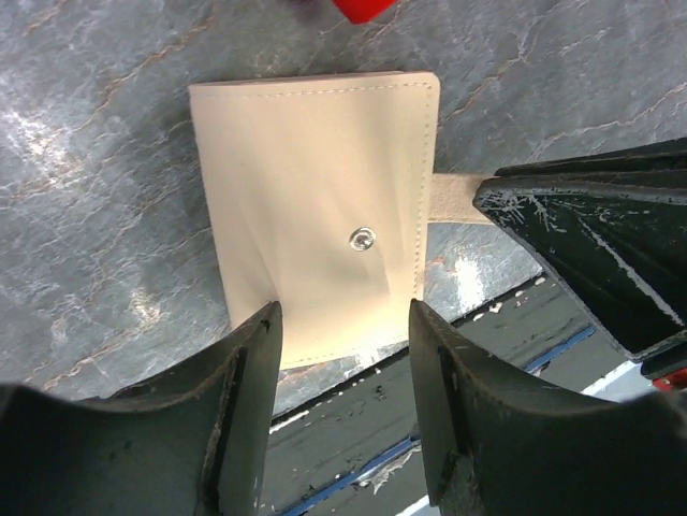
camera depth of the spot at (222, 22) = 129 mm
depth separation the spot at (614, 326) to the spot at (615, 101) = 67 mm
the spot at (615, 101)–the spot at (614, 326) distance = 130 mm
